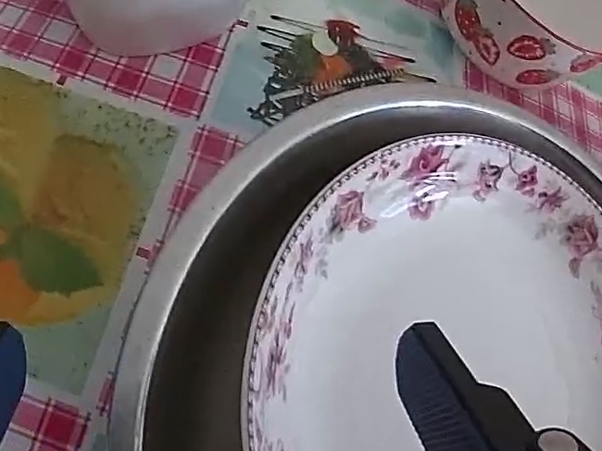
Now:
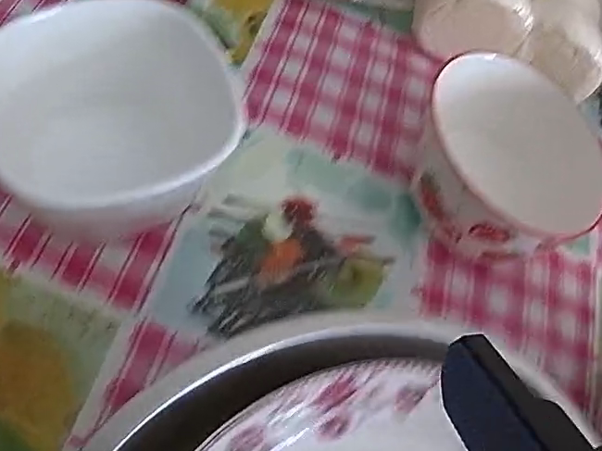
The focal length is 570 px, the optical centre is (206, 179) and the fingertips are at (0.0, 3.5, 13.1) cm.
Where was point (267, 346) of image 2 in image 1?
[354, 111]
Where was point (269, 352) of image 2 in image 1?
[358, 117]
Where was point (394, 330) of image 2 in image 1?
[469, 106]
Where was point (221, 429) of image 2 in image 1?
[324, 191]
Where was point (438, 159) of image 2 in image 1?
out of view
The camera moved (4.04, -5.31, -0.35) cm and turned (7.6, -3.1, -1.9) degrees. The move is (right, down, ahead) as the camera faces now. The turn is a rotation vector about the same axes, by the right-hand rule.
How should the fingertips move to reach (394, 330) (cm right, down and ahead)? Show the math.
Same point in image 1: (469, 106)
Lens distortion: too large to triangulate
Estimated depth: about 19.3 cm
Right of the camera: about 6.8 cm
Down from the camera: about 5.4 cm
From the fingertips = (right, down, depth) - fingertips = (6.8, 5.4, 19.3) - (0.0, 3.5, 13.1) = (6.8, 1.9, 6.2) cm
Between the fingers? no
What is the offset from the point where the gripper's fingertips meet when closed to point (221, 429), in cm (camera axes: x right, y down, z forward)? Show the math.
Same point in image 1: (324, 191)
Lens distortion: too large to triangulate
Estimated depth: about 16.6 cm
Right of the camera: about 0.5 cm
Down from the camera: about 7.8 cm
From the fingertips = (right, down, depth) - fingertips = (0.5, 7.8, 16.6) - (0.0, 3.5, 13.1) = (0.5, 4.3, 3.5) cm
Between the fingers? no
